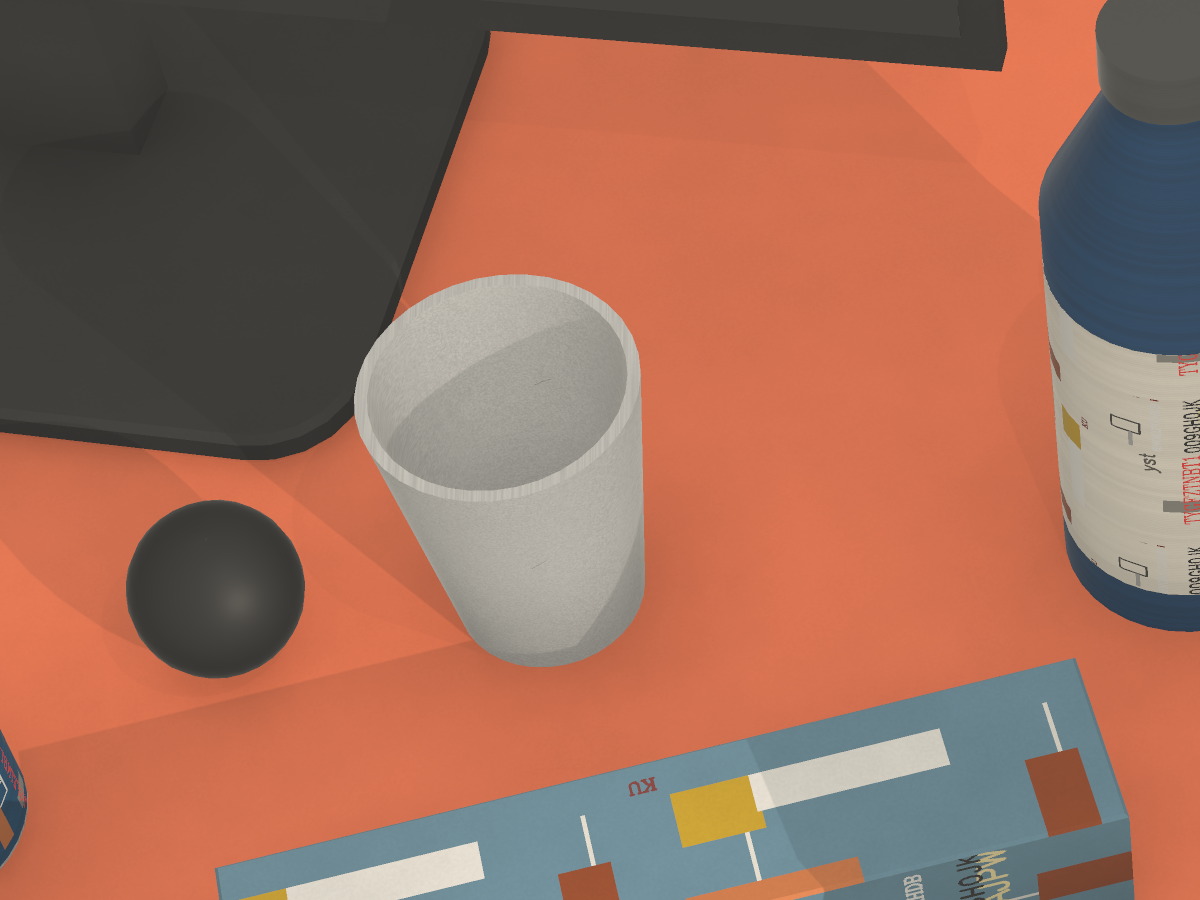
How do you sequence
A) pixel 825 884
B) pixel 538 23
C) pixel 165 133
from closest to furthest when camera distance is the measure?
pixel 825 884
pixel 538 23
pixel 165 133

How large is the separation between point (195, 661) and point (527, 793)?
101 millimetres

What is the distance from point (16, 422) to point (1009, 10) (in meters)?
0.287

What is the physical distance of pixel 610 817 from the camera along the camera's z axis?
0.808 metres

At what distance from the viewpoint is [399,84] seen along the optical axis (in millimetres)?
995

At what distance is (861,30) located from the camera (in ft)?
2.854

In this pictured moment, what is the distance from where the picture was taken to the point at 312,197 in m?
0.974

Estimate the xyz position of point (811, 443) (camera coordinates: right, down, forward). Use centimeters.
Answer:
(5.2, -0.2, 91.2)

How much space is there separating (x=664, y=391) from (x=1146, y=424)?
0.535 feet

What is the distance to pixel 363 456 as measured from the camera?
93.0 cm

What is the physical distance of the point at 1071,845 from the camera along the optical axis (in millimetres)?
794

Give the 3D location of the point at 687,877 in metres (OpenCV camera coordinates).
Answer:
(0.019, 0.092, 0.795)

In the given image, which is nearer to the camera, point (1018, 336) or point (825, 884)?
point (825, 884)

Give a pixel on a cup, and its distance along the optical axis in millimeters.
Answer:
(510, 423), 884 millimeters

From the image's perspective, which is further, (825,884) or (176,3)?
(176,3)

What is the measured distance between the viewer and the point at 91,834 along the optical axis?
34.33 inches

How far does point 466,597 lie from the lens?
33.94 inches

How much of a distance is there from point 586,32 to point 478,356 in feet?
0.288
